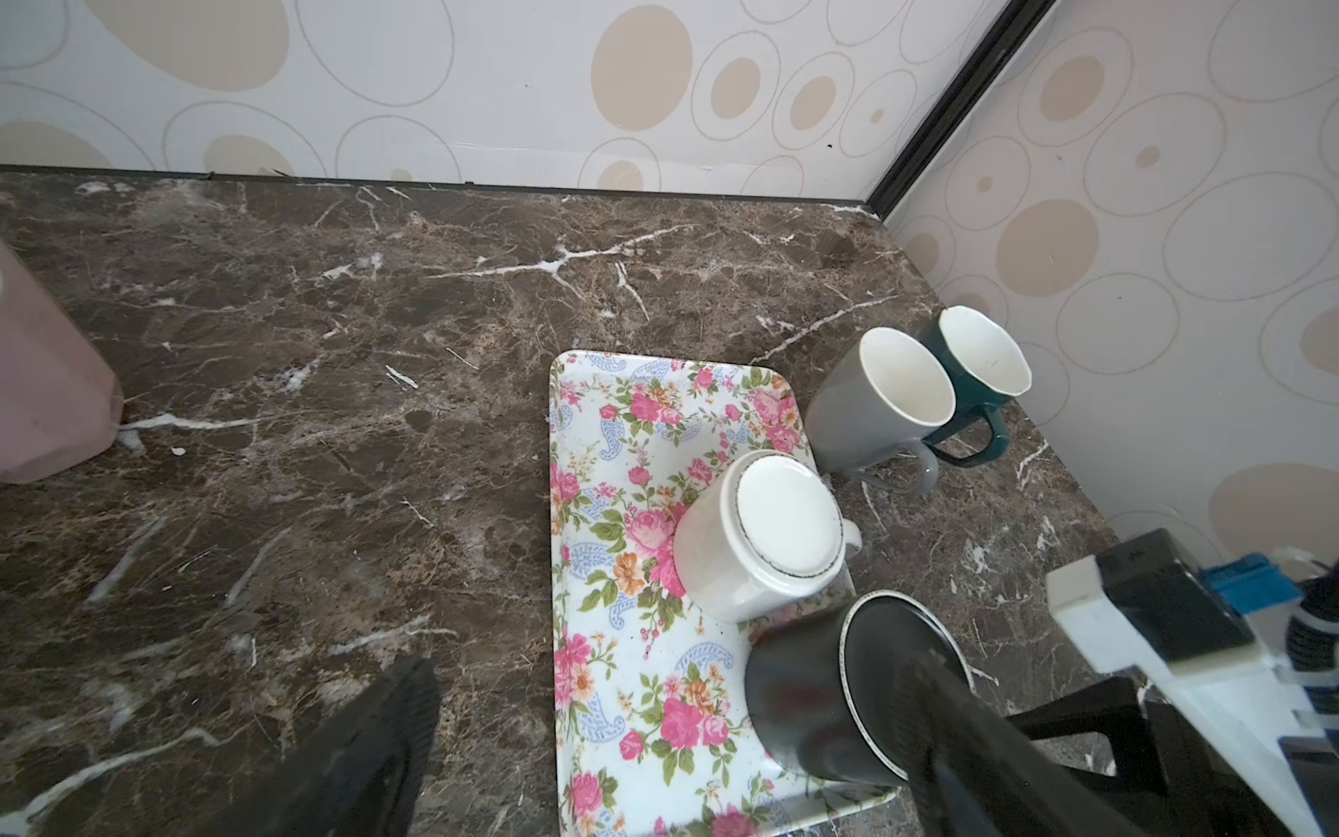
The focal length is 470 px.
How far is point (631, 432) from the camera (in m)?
0.359
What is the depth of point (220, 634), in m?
0.231
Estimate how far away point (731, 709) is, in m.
0.285
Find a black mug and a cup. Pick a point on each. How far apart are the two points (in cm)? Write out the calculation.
Black mug: at (820, 669), depth ≈ 23.5 cm
Cup: at (764, 536), depth ≈ 25.6 cm
Offset across the image ≈ 6.3 cm
Depth offset = 25.6 - 23.5 = 2.1 cm
Distance = sqrt(offset across the image^2 + depth offset^2) = sqrt(6.3^2 + 2.1^2) = 6.6 cm
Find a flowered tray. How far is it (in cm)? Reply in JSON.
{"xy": [667, 765], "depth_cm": 26.1}
